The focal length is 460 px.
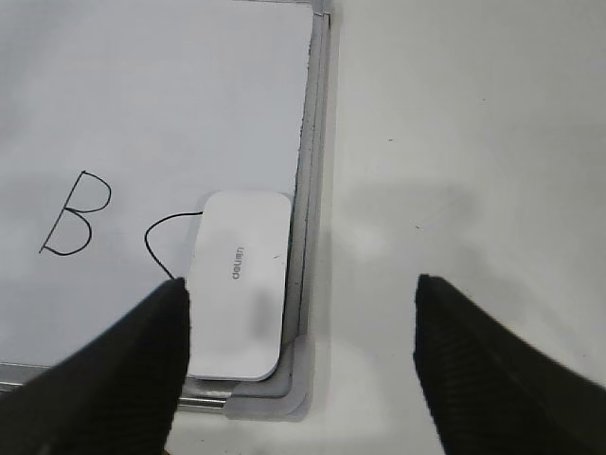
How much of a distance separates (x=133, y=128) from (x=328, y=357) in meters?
0.258

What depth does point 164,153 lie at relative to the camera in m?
0.393

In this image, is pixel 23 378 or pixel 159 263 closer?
pixel 23 378

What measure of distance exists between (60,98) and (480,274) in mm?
395

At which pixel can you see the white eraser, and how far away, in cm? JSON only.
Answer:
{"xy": [240, 282], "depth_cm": 28.9}

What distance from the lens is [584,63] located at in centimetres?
48.5

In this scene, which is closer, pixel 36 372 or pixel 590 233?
pixel 36 372

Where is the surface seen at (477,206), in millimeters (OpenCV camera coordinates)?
(140, -3, 379)

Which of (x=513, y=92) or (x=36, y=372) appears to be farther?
(x=513, y=92)

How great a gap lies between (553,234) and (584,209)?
0.041 meters

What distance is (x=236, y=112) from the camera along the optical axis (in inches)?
16.64

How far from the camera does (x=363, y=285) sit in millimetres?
338

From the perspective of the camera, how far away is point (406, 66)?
0.479m

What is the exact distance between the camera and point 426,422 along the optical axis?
289mm

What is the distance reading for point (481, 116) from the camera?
0.438 m

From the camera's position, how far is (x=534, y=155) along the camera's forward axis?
410 millimetres

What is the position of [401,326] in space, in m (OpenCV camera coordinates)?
(0.067, 0.080, 0.322)

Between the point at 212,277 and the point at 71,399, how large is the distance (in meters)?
0.222
